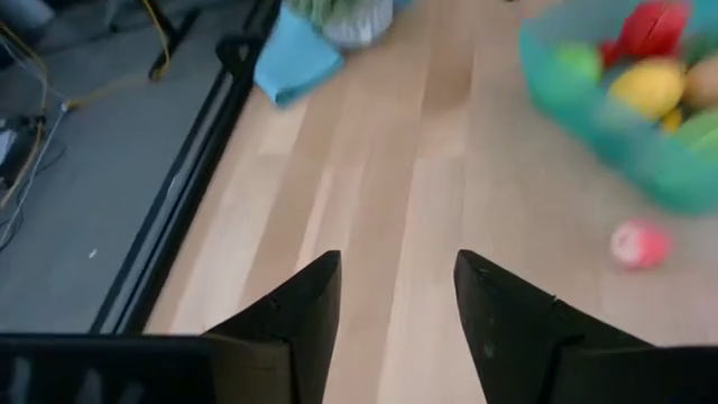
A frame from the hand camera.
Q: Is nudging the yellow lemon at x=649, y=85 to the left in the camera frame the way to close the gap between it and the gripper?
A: Yes
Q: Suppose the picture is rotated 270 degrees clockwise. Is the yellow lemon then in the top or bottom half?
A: Top
